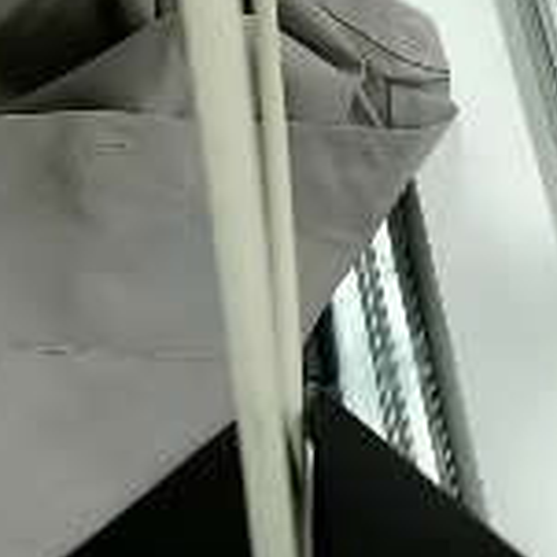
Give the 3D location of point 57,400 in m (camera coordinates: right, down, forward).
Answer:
(-0.068, 0.037, 0.270)

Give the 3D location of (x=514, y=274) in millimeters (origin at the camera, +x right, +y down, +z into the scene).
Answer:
(92, -1, 346)

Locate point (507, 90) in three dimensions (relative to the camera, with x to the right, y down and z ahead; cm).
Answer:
(9.7, -8.0, 37.6)

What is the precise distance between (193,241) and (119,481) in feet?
0.27

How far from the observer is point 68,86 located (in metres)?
0.30

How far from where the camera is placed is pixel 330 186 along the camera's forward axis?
1.006 feet

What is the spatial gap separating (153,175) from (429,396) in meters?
0.13

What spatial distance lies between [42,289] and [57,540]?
77 millimetres

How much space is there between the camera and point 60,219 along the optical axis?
289 millimetres

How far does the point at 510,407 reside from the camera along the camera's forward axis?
32.6 centimetres

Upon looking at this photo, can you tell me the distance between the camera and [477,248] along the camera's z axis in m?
0.34

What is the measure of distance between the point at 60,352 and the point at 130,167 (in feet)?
0.22

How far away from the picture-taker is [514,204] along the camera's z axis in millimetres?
358

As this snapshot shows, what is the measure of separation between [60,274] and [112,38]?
0.10 meters

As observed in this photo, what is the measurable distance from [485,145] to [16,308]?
0.20 meters

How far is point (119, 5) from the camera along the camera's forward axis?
0.32 meters

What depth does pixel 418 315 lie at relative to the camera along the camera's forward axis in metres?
0.34

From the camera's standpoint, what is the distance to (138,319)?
0.936 ft
